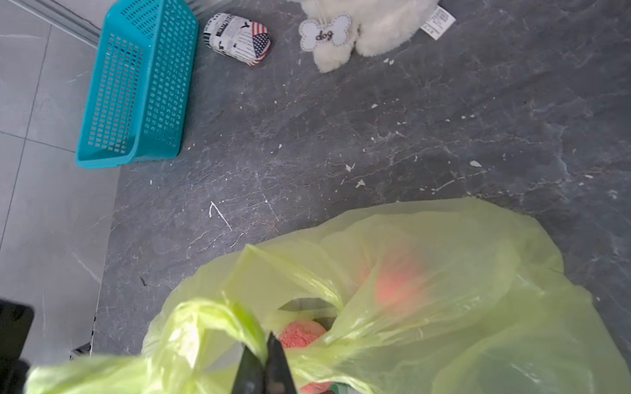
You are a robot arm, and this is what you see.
Give a pixel on a small patterned pouch, and its distance along the optical axis in metres. -> <236, 37>, 0.447 m
